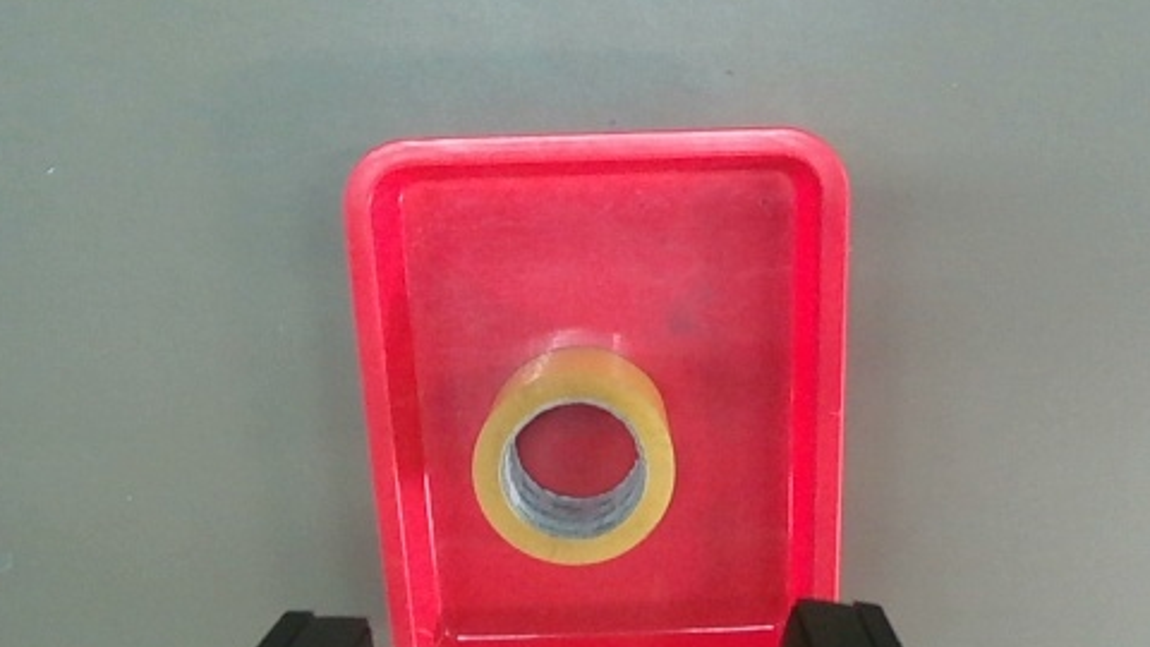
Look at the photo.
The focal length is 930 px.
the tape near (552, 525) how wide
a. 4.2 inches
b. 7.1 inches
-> a
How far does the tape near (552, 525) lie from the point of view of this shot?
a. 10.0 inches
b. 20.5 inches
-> b
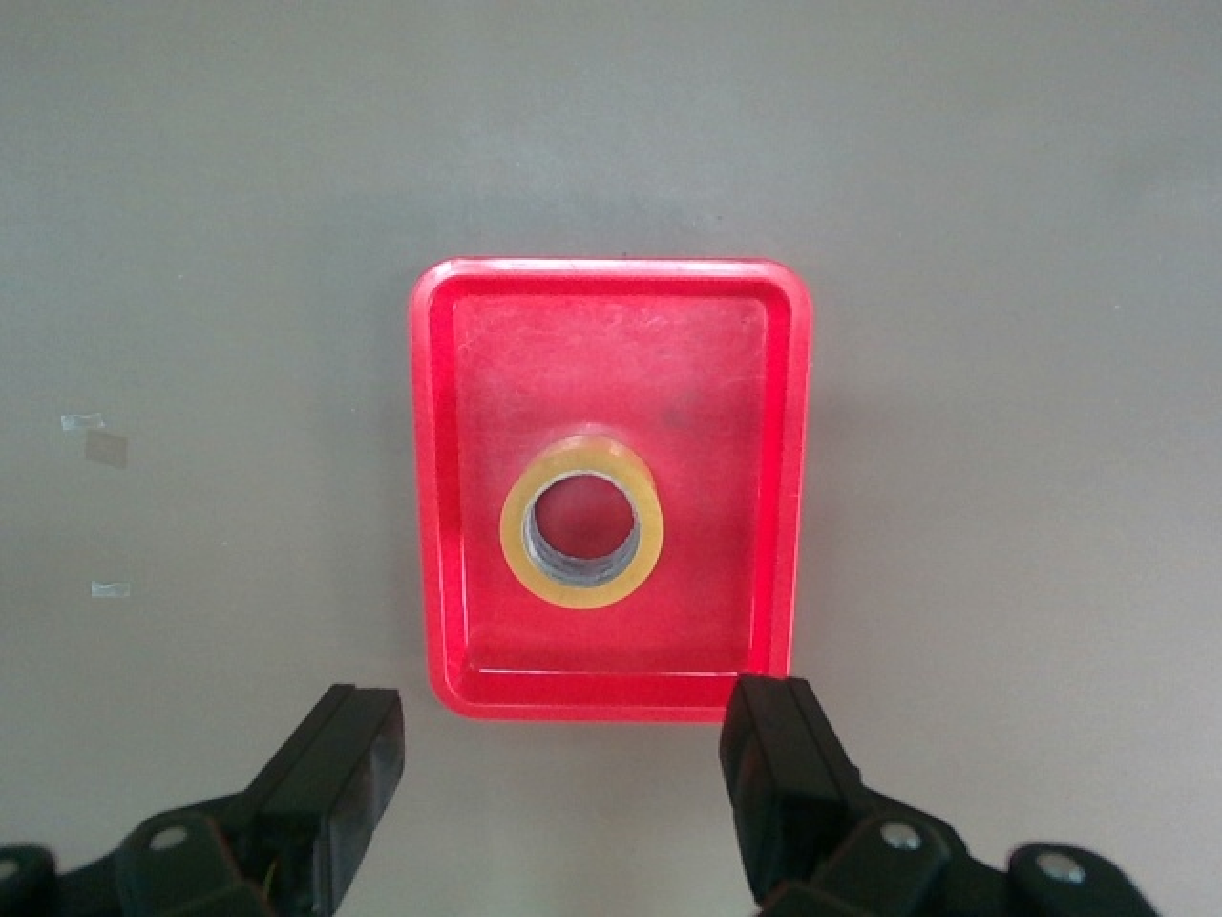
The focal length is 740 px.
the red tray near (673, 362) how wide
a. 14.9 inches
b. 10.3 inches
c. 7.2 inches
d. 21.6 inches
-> b
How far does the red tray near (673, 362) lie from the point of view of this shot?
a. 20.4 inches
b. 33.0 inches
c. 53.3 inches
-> a
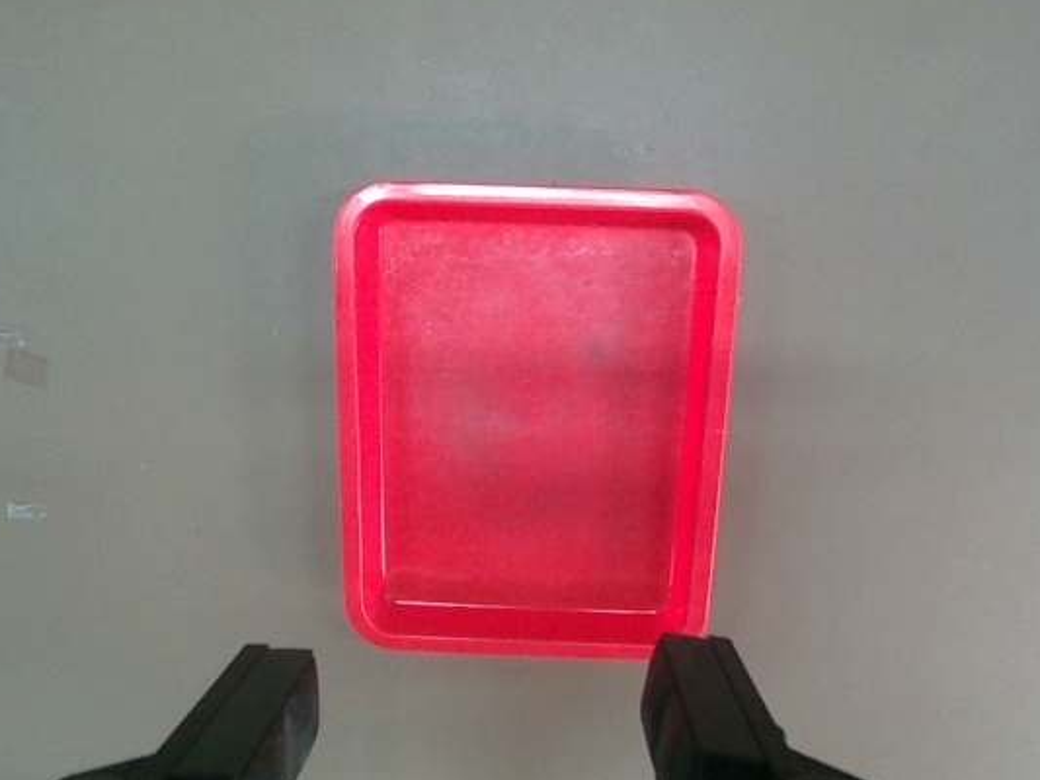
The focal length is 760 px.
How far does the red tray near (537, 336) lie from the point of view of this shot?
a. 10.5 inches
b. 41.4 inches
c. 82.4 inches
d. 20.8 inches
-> d
